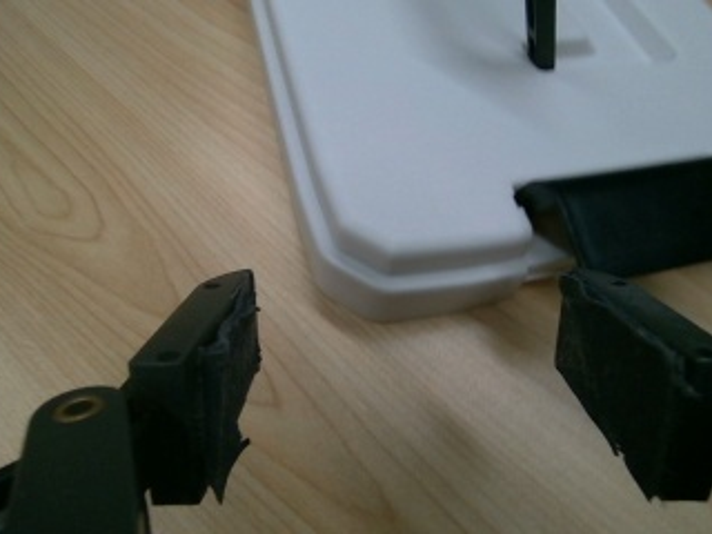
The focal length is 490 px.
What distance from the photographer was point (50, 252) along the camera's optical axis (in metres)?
0.146

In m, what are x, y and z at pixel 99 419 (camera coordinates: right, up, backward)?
(-0.033, -0.020, -0.063)

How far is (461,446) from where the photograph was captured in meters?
0.127

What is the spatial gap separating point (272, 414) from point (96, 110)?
129 mm

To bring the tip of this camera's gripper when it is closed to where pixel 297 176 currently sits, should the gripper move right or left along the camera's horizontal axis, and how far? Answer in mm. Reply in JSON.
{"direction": "left", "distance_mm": 29}

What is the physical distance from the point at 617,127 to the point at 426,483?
0.122 meters

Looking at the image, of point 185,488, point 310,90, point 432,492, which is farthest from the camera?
point 310,90

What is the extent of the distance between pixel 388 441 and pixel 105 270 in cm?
9.6

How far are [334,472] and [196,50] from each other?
16.9 cm

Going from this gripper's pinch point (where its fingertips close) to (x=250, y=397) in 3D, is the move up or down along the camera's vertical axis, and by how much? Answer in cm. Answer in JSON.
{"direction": "down", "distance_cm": 2.8}

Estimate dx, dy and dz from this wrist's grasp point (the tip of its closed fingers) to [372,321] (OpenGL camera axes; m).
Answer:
(-0.006, -0.010, -0.030)

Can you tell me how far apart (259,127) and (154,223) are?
0.052 meters

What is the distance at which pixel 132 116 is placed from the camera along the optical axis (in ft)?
0.575

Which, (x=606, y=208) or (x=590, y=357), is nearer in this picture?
(x=590, y=357)

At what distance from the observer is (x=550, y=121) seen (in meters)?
0.150

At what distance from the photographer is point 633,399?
2.88 inches

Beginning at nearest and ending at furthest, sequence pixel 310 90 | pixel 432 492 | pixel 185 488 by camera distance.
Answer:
pixel 185 488 → pixel 432 492 → pixel 310 90

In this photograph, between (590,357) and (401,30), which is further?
(401,30)

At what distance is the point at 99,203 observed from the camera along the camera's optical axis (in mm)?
156

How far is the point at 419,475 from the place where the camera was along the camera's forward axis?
4.82 inches

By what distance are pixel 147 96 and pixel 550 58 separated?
144 millimetres

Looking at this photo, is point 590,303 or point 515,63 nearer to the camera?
point 590,303

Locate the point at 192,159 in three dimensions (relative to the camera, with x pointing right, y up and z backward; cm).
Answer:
(-5.6, 3.7, -16.8)

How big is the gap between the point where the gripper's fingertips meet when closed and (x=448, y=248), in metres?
0.022

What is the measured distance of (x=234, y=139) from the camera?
0.571 ft

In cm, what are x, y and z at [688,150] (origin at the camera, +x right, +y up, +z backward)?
(10.4, 3.7, -14.8)

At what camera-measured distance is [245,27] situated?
8.11 inches
